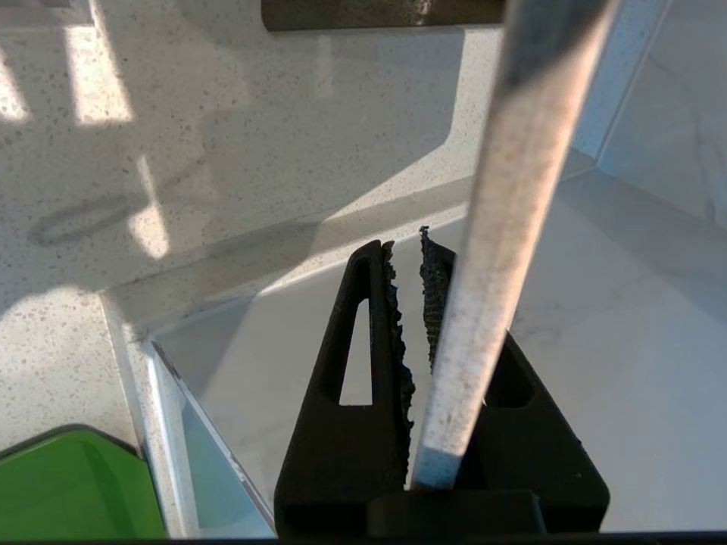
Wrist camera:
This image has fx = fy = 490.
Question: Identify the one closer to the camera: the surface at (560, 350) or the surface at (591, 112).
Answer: The surface at (560, 350) is nearer.

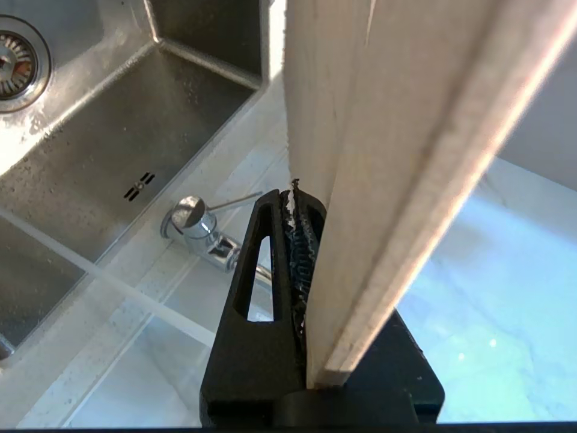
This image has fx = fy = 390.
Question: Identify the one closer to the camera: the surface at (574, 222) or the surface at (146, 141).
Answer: The surface at (146, 141) is nearer.

